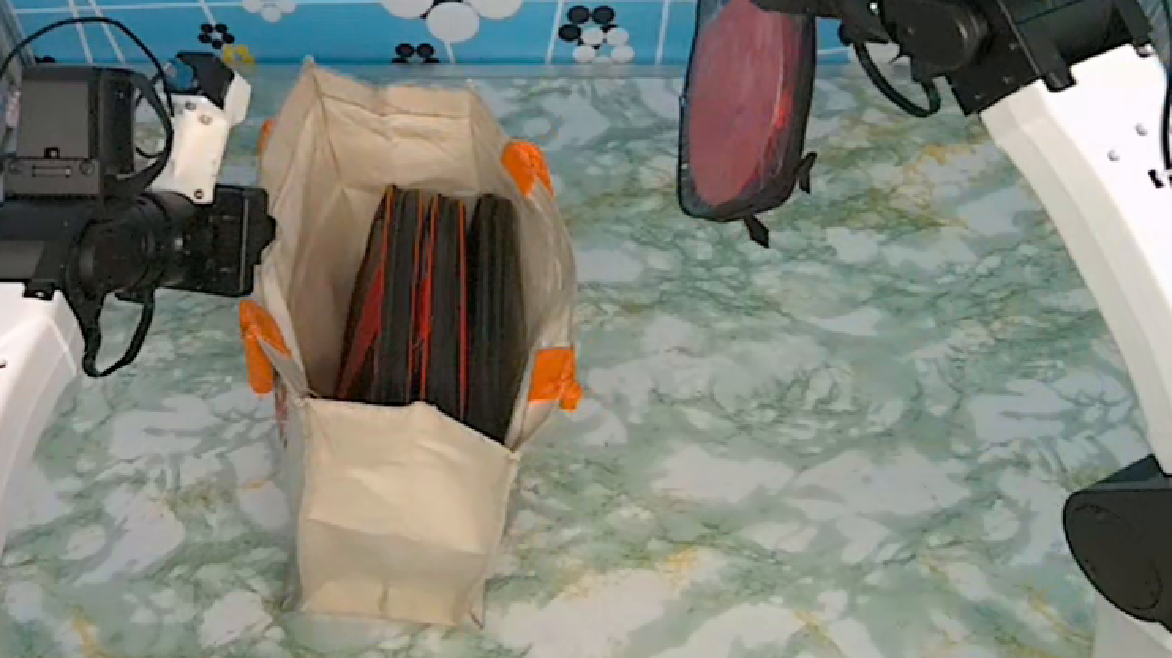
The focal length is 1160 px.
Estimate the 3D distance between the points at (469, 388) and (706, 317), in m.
0.31
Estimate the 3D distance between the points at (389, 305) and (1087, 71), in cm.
50.1
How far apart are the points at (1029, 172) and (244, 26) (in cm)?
87.8
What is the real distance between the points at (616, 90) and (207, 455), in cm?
54.8
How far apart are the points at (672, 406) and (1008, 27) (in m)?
0.56
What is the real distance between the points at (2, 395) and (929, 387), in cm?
76.8
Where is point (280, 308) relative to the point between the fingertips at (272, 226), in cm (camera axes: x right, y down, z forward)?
0.8, 5.5, -1.6
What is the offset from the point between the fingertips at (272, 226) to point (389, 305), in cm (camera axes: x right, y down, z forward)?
7.8, 5.9, 3.8
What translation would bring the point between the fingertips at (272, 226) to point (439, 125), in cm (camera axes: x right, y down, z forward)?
11.2, -7.4, 8.1
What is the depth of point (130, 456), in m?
0.96
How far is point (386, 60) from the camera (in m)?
1.26
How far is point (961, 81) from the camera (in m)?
0.54
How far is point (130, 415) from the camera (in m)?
0.98
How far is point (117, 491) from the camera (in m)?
0.94
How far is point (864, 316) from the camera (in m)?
1.04
